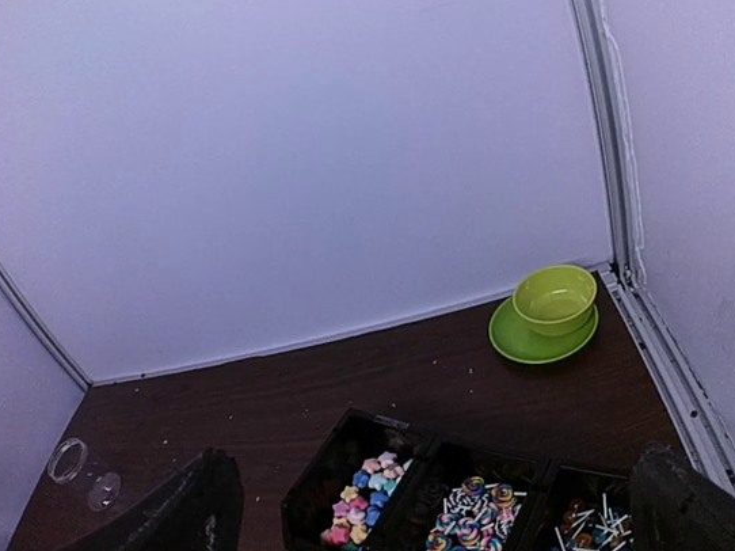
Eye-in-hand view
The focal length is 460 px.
How far across, left or right, is the glossy black plastic compartment tray near column 360, row 436 from the jaws?
A. 3 inches left
B. 3 inches right
-> A
Is the gripper going to be short of the glossy black plastic compartment tray near column 360, row 436 even after moving 20 inches in the direction it points?
A. Yes
B. No
-> B
